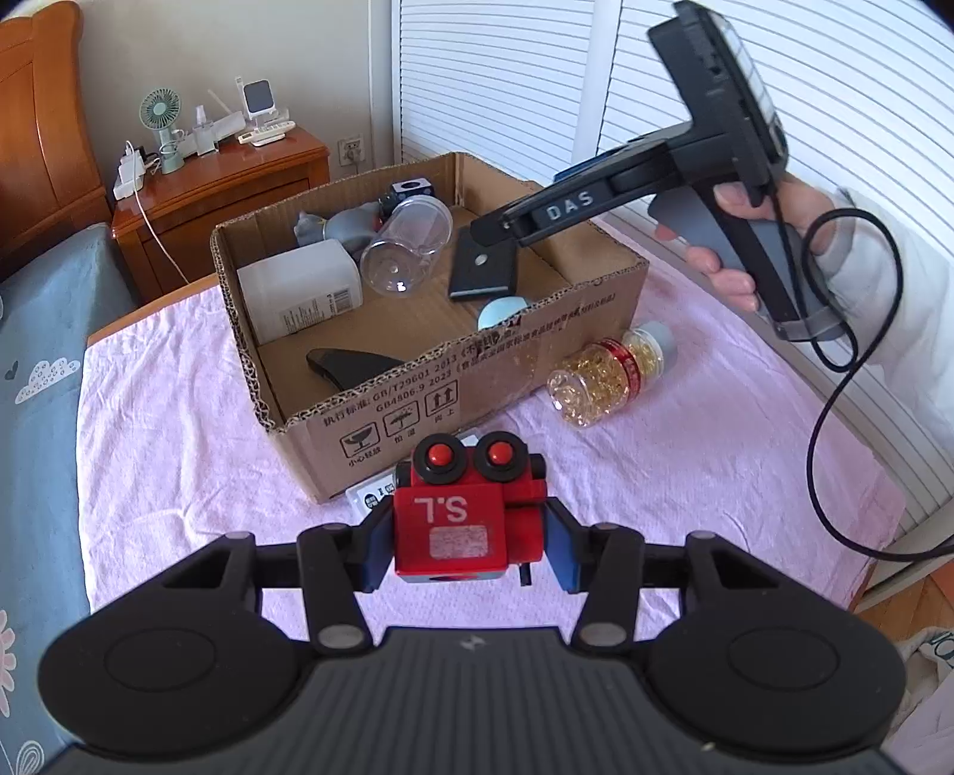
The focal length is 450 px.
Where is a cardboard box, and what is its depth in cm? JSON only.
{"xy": [425, 405], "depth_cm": 23.2}
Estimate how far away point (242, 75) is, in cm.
81.8
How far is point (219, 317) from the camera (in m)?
0.341
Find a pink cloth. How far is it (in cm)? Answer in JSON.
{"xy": [177, 461], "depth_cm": 25.3}
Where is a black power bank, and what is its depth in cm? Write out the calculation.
Position in the image: (482, 270)
Opposite edges: (452, 262), (517, 269)
Size in pixels = √((517 - 452)² + (269 - 262)²) = 65 px
True size ≈ 5.2 cm
Depth = focal length × true size / size in pixels = 450 × 5.2 / 65 = 36.0 cm
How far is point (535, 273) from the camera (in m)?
0.355
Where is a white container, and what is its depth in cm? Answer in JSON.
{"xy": [296, 289], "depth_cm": 28.3}
